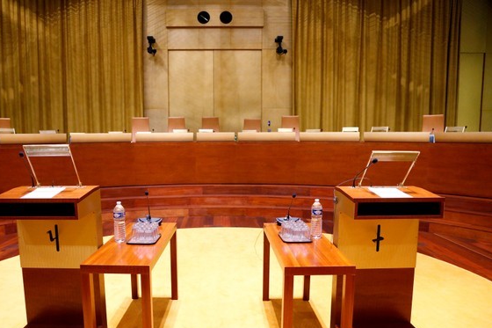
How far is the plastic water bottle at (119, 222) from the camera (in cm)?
211.3
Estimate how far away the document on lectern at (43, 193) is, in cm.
198.8
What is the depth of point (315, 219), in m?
2.19
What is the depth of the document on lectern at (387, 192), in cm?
195.6
